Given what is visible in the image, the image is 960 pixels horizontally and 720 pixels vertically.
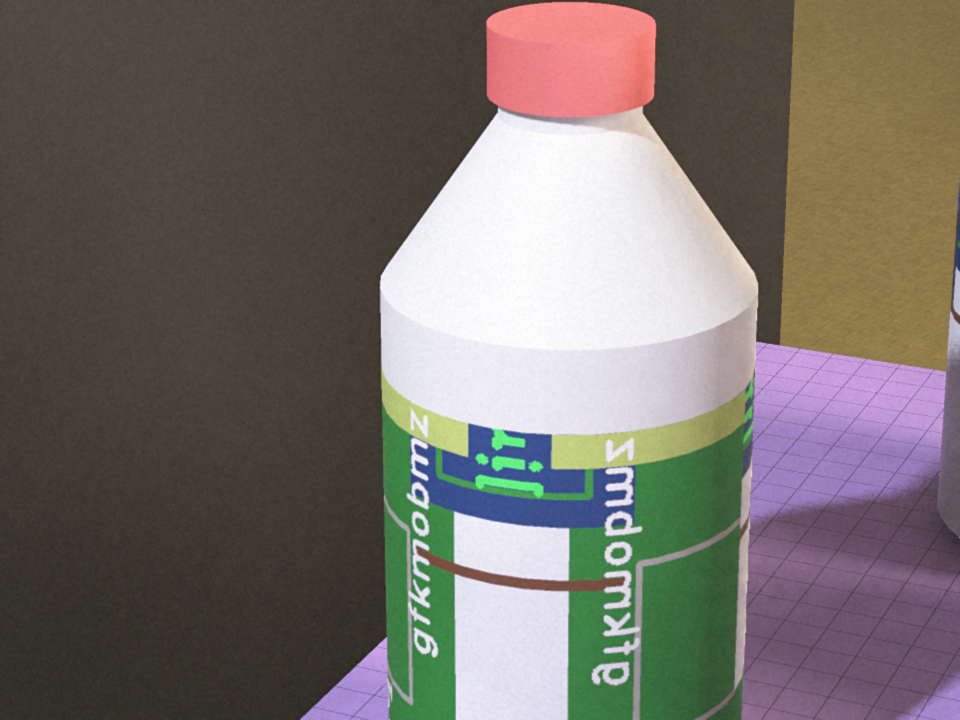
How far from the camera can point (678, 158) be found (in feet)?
3.580

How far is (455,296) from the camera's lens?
447 mm

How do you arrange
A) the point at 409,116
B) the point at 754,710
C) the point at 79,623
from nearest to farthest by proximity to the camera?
the point at 754,710, the point at 79,623, the point at 409,116

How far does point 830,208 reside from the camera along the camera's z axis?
3.001m

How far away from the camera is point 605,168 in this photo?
44.7 centimetres

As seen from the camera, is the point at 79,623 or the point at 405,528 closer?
the point at 405,528

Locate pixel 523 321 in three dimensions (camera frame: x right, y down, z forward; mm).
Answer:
(8, -7, 441)

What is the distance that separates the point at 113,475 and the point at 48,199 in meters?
0.106

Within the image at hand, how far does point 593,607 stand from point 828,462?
0.726 feet

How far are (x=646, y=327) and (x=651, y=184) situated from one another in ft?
0.088

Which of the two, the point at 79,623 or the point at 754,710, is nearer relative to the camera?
the point at 754,710

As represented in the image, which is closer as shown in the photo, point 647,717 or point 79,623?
point 647,717

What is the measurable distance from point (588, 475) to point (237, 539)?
0.496 m

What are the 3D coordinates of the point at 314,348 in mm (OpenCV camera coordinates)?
(-61, -4, 937)

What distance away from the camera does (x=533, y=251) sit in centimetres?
44.3

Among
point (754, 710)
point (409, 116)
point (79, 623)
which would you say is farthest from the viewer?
point (409, 116)

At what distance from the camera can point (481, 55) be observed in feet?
3.188

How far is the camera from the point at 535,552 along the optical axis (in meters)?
0.454

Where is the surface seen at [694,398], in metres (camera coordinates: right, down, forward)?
(0.038, 0.007, 0.450)

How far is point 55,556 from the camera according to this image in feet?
2.821

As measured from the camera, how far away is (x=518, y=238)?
0.445 meters

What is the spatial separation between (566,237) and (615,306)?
0.015 m

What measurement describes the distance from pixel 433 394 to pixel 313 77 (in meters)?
0.464
